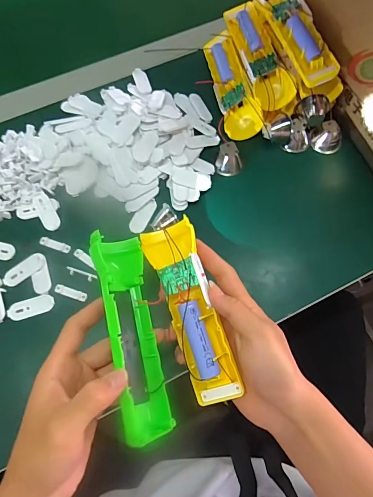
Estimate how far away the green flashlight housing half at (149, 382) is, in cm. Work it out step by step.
Edges: (99, 232), (141, 447)
Actual span ~ 17.5 cm
Span in the image = sqrt((141 - 99)**2 + (447 - 232)**2) = 219 px
Focal length ~ 360 px
Distance = focal length * actual span / span in the image = 360 * 17.5 / 219 = 28.8 cm
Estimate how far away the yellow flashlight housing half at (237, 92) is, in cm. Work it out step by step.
Edges: (220, 33), (248, 139)
Actual span ~ 14.9 cm
Span in the image = sqrt((248 - 220)**2 + (139 - 33)**2) = 110 px
Distance = focal length * actual span / span in the image = 360 * 14.9 / 110 = 48.8 cm
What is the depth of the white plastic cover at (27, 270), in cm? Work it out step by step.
Edges: (3, 284), (44, 256)
Actual span ~ 5.6 cm
Span in the image = sqrt((44 - 3)**2 + (284 - 256)**2) = 50 px
Distance = focal length * actual span / span in the image = 360 * 5.6 / 50 = 40.3 cm
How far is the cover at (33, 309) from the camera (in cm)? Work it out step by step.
Edges: (7, 315), (54, 300)
Actual span ~ 5.5 cm
Span in the image = sqrt((54 - 7)**2 + (315 - 300)**2) = 49 px
Distance = focal length * actual span / span in the image = 360 * 5.5 / 49 = 40.4 cm
